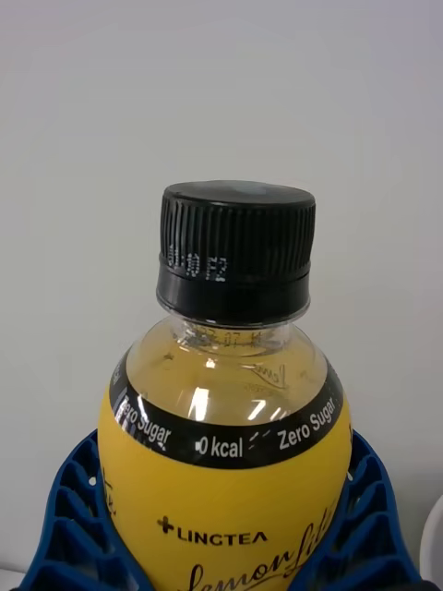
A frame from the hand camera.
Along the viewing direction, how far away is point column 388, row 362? around 26.6 centimeters
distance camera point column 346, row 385 around 28.4 centimeters
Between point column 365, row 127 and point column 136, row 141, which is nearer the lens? point column 365, row 127
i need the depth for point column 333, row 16 around 19.8 centimeters
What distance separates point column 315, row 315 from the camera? around 27.0 centimeters
